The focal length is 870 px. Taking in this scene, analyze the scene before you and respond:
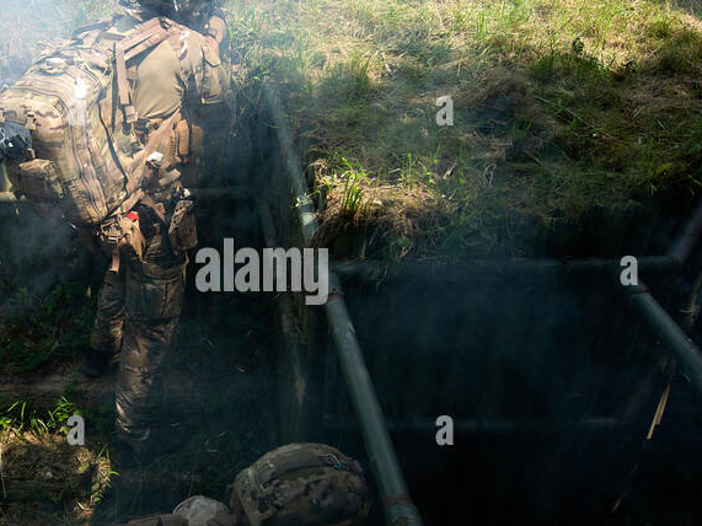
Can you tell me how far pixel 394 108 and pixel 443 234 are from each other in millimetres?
1142

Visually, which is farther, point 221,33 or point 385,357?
point 221,33

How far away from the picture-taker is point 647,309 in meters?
3.60

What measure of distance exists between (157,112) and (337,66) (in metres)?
1.09

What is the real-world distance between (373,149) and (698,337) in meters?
1.99

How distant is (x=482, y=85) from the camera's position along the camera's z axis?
4992 millimetres

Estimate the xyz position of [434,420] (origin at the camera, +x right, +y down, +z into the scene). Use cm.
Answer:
(39, 75, 416)

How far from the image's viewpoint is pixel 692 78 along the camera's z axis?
5343 mm

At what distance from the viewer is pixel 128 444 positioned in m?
5.14

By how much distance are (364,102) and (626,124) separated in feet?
4.45

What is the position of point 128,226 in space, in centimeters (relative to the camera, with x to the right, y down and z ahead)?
(-129, -21, 497)

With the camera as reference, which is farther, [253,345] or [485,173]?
[253,345]

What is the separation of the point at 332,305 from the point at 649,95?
8.55 feet

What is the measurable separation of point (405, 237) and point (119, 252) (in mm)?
1997

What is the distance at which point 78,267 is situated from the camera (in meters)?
6.11

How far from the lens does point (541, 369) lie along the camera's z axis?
13.7ft

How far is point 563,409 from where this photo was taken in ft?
14.0

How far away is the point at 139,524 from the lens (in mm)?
2973

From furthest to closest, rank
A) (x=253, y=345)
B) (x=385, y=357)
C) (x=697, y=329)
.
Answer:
(x=253, y=345) > (x=697, y=329) > (x=385, y=357)

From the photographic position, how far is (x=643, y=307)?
3.63 m

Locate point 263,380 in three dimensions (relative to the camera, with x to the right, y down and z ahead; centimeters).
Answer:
(-56, 75, 549)

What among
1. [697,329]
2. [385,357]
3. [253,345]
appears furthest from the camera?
[253,345]

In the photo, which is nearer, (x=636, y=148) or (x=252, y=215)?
(x=636, y=148)
